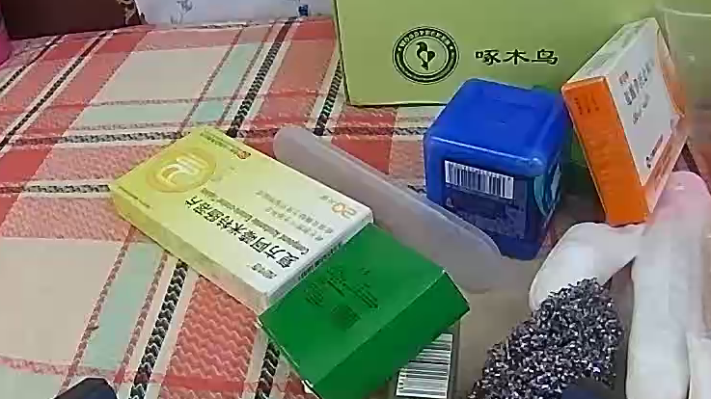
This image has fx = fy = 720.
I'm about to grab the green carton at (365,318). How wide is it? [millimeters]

60 millimeters

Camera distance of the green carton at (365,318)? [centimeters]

24.2 centimeters

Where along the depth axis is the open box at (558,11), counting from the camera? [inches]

14.3 inches

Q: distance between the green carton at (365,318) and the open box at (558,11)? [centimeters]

21.8 centimeters

